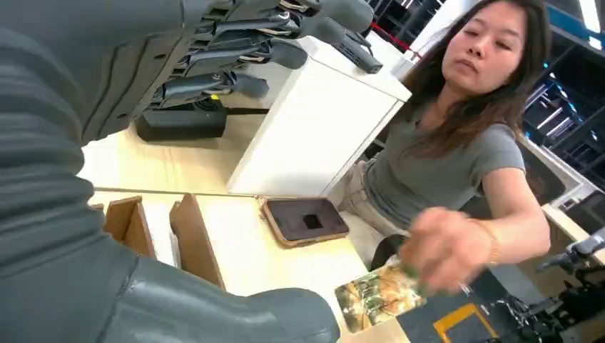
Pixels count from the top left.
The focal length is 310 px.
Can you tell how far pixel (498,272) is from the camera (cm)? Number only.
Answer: 196.1
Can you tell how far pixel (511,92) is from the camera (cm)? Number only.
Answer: 57.4
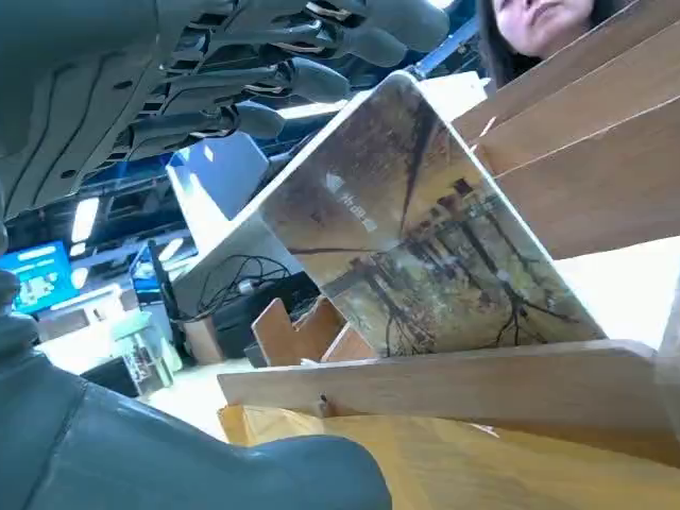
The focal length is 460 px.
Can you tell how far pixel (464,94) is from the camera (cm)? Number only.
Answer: 54.1
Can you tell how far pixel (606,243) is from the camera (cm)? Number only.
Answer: 13.3
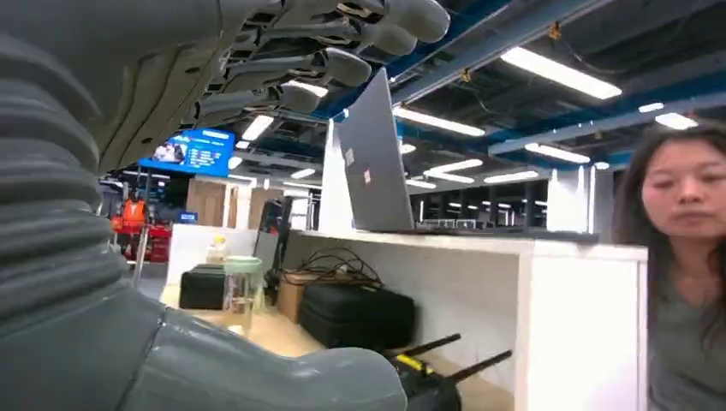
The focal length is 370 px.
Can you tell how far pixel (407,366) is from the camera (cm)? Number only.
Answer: 49.1
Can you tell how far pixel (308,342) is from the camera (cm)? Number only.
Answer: 78.8
